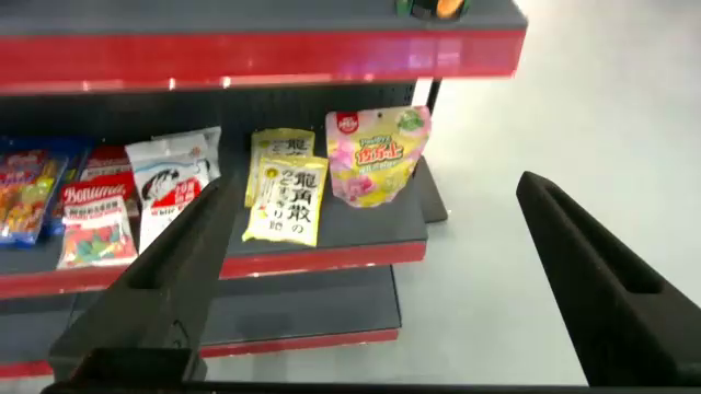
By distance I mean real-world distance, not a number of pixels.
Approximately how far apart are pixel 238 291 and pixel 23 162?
0.555 meters

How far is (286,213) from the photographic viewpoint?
2.106 ft

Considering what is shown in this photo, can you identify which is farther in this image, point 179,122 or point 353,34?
point 179,122

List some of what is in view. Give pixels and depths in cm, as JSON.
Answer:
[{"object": "yellow packet", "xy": [287, 201], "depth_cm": 65.6}, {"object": "pink-green pouch", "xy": [377, 153], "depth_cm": 59.1}]

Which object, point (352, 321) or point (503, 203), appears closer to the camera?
point (352, 321)

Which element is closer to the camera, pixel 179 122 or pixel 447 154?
pixel 179 122

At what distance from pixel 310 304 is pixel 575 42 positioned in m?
1.927

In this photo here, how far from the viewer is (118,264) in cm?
60.2

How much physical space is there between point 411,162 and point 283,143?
0.274m

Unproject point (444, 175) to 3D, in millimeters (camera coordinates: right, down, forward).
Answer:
(355, -93, 1403)

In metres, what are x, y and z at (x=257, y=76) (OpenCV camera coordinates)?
(-0.079, -0.103, 0.300)

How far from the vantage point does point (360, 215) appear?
0.681 meters

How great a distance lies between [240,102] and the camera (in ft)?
2.348

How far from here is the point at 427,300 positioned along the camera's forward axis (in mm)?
1135

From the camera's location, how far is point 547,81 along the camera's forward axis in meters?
1.733

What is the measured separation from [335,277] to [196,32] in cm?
85.0

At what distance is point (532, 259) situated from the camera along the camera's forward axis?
1.238 metres

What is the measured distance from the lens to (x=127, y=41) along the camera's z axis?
274 millimetres
